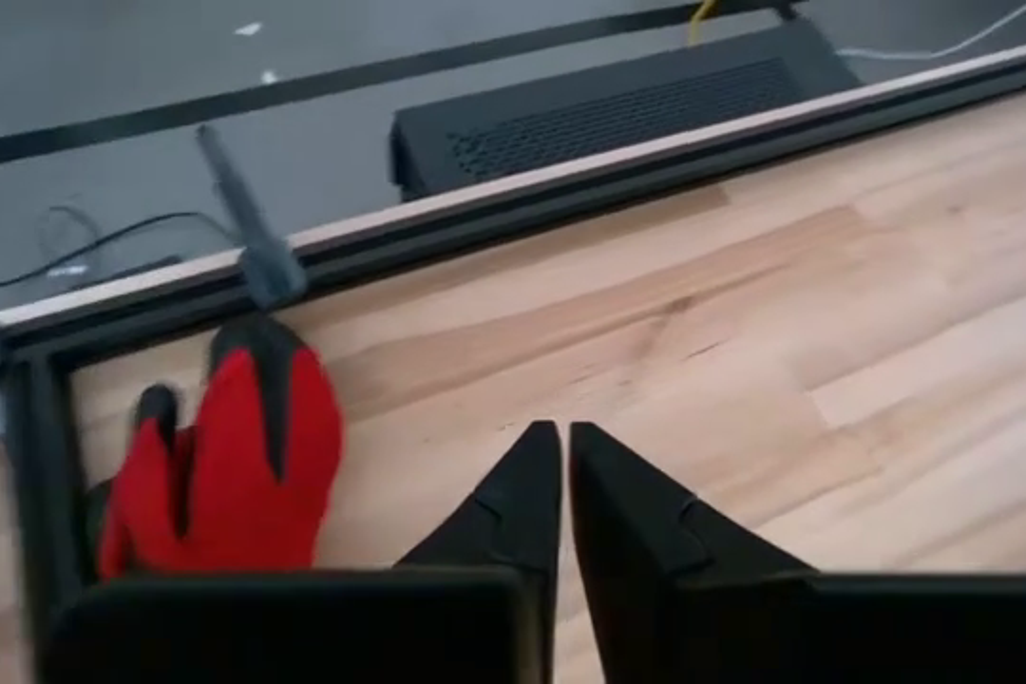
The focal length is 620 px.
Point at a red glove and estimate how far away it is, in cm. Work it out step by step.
Pixel: (215, 506)
Endpoints: (133, 434), (330, 486)
Span in pixels = √((330 - 133)² + (486 - 434)²) = 204 px
Physical span ≈ 6.7 cm
Distance = focal length · physical span / span in pixels = 620 · 6.7 / 204 = 20.4 cm
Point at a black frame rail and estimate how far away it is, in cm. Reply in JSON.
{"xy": [31, 352], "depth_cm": 25.8}
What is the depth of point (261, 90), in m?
1.445
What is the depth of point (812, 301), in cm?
33.9
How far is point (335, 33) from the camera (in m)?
1.548
